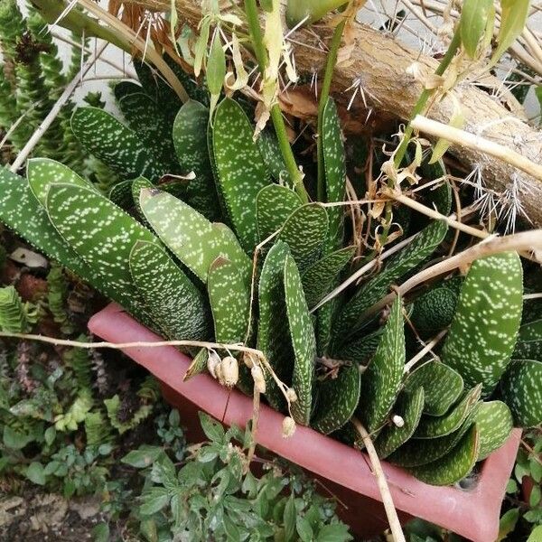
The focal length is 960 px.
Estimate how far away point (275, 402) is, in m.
0.819
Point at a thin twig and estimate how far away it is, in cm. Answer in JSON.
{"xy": [54, 112], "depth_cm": 92.1}
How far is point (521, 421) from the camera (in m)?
0.796
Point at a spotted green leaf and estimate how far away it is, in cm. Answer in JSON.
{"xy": [299, 341], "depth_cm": 74.2}
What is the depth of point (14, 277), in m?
1.017
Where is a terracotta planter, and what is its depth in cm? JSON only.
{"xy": [320, 449], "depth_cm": 79.2}
